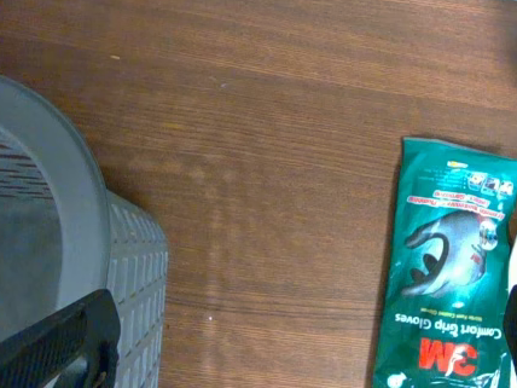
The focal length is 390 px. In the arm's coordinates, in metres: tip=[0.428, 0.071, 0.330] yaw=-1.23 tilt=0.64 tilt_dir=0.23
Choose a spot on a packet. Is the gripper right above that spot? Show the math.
Packet: at (442, 349)
Spot straight below the gripper: (286, 257)
Offset right in the picture ≈ 0.162 m
Offset up in the picture ≈ -0.093 m
Picture right, in the arm's axes = (cos(yaw), sin(yaw)) = (cos(-1.23), sin(-1.23)) = (0.334, -0.942)
Picture up, in the arm's axes = (-sin(yaw), cos(yaw)) = (0.942, 0.334)
Move = offset right × picture right + offset up × picture up = 0.162 × (0.334, -0.942) + (-0.093) × (0.942, 0.334) = (-0.033, -0.184) m
Target = tip + move = (0.428, 0.071) + (-0.033, -0.184) = (0.395, -0.113) m
Distance to move = √((-0.033)² + (-0.184)²) = 0.187 m
Lined up (within 0.02 m)? 0.187 ≥ 0.02, so no
